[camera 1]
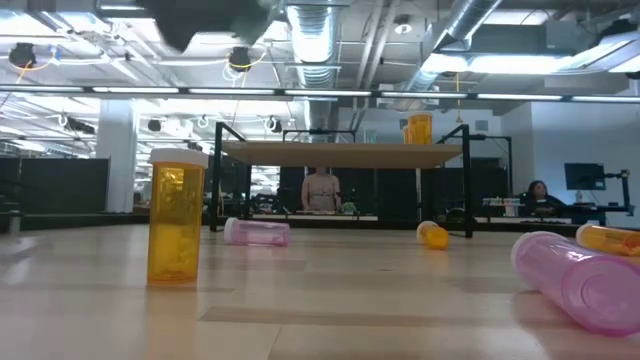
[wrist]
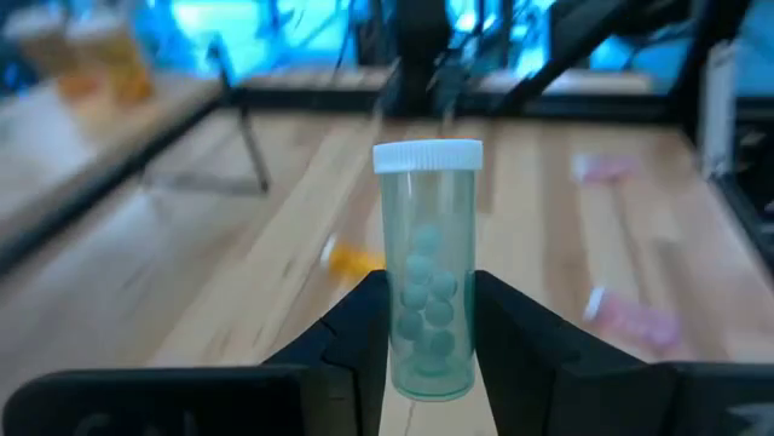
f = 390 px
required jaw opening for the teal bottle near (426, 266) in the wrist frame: 21 mm
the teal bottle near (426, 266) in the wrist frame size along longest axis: 60 mm
